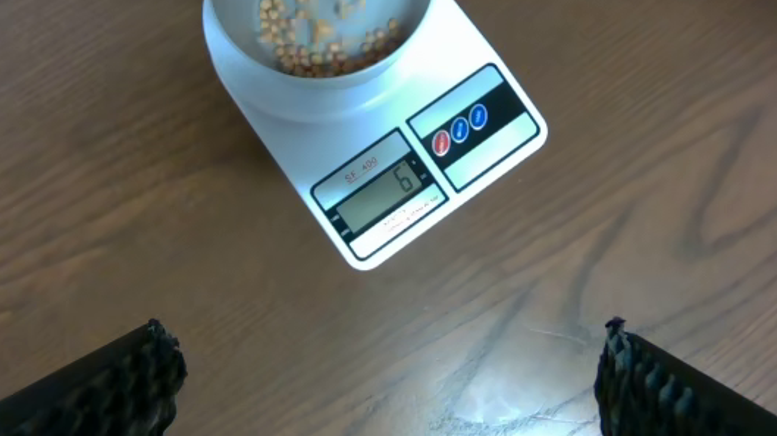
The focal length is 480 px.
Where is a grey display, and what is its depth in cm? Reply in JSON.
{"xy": [397, 182], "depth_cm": 29.5}
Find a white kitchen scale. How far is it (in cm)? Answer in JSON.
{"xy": [391, 146], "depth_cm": 29.6}
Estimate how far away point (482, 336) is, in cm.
29.8
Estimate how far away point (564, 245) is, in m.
0.305
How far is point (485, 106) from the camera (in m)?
0.300
